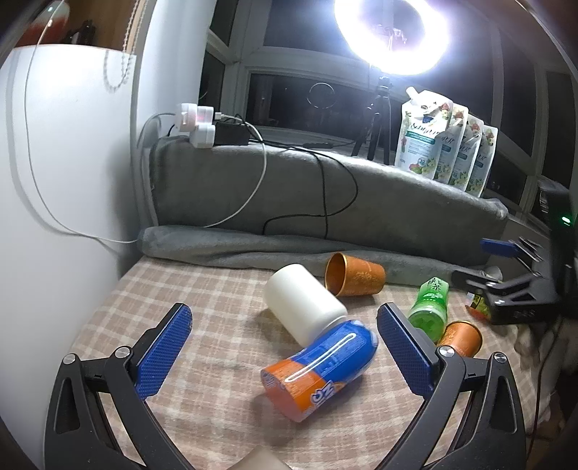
Pulling the green bottle near 428,313 toward the side edge of the photo it's farthest from: right or left? Return JSON.

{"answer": "left"}

Does moving the white cylinder near 296,297 rightward, as the camera sees it, eat into the gap between it and the green bottle near 428,313? Return JSON.

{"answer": "yes"}

